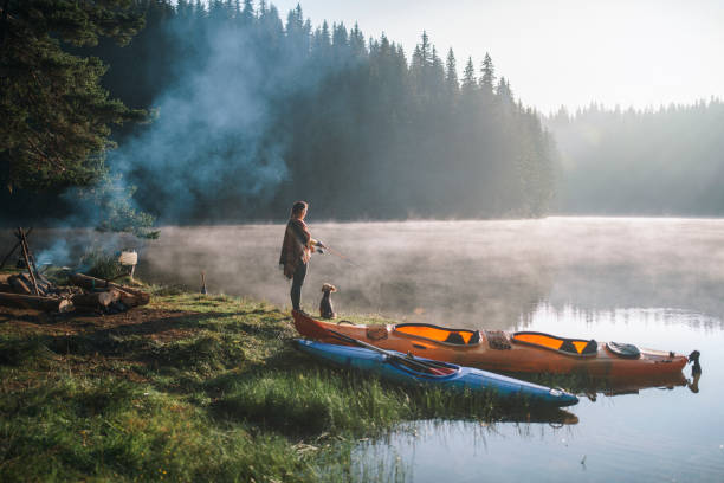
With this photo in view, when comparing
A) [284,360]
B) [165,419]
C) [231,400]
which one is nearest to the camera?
[165,419]

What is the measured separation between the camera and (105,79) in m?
49.4

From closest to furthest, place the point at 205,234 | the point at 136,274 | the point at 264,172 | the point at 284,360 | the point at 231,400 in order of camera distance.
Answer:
the point at 231,400, the point at 284,360, the point at 136,274, the point at 205,234, the point at 264,172

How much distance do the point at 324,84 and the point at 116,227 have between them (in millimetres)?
49294

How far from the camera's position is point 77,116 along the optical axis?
8.84m

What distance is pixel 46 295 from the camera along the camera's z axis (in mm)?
8734

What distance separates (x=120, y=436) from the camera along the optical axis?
4113mm

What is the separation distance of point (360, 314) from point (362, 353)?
5.04 metres

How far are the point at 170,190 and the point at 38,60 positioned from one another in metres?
40.1

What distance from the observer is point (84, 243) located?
25609mm

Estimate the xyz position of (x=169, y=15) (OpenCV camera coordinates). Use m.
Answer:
(-23.16, -27.15, 55.06)

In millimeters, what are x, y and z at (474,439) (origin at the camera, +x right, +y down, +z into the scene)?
(1407, 2468, 5691)

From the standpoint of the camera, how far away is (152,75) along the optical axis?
5116 cm

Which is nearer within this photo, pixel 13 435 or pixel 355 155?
pixel 13 435

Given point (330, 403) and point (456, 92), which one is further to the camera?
point (456, 92)

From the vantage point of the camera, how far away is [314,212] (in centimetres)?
5225

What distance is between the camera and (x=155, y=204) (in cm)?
4347

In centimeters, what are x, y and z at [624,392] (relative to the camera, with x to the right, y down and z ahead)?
(418, 240, 729)

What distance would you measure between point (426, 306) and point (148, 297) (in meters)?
8.25

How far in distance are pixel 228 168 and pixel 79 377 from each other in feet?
154

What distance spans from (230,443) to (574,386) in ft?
17.7

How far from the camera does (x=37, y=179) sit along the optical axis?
8.66 metres

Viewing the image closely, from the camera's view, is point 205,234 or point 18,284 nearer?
point 18,284
